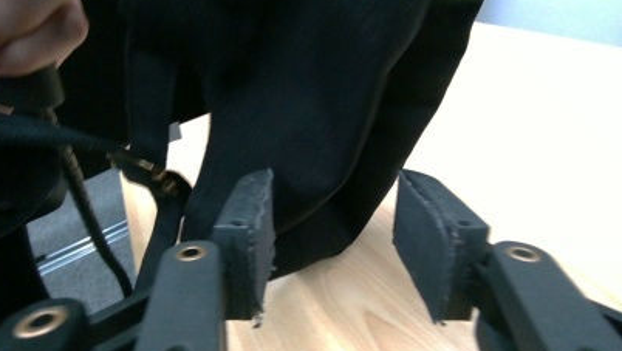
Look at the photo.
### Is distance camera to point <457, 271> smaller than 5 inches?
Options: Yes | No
Yes

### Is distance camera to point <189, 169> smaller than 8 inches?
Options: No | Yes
No

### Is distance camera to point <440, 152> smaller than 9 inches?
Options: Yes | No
No

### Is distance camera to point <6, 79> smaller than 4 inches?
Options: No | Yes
No

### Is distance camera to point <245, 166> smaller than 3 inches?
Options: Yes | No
No

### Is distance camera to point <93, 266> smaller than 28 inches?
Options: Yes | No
No

